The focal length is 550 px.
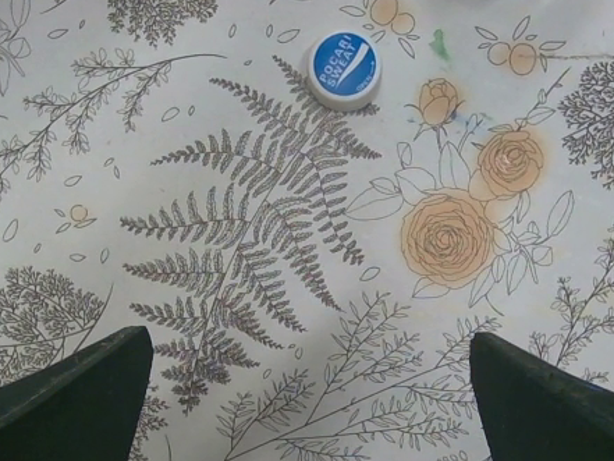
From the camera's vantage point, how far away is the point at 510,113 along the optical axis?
0.230 m

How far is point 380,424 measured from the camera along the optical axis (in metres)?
0.233

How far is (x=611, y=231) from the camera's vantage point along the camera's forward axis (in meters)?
0.228

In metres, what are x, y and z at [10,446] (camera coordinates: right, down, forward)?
(-0.046, 0.033, 0.081)

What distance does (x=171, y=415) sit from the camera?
23.7cm

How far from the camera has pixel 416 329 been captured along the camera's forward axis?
0.762 ft

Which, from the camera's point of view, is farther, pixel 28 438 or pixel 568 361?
pixel 568 361

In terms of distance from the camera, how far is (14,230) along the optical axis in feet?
0.790

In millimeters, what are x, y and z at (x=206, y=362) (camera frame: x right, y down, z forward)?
(-44, 58, 237)

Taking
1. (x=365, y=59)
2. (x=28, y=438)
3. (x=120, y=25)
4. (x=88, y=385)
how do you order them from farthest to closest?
1. (x=120, y=25)
2. (x=365, y=59)
3. (x=88, y=385)
4. (x=28, y=438)

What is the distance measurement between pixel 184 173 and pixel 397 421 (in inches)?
5.57

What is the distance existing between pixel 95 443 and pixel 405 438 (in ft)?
0.516

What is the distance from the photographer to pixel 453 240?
231 mm

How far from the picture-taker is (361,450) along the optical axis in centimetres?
23.3

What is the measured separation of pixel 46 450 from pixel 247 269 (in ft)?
0.484

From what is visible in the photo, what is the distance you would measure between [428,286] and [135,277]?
4.99 inches

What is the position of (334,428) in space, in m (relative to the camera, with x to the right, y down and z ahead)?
(0.012, 0.087, 0.234)

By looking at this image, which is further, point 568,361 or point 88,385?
point 568,361

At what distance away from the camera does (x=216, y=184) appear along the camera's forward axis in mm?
236

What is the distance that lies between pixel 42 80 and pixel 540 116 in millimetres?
212

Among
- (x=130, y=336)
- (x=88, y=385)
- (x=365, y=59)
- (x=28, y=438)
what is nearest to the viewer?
(x=28, y=438)

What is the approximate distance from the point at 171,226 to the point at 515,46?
163 millimetres

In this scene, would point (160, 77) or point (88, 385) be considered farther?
point (160, 77)
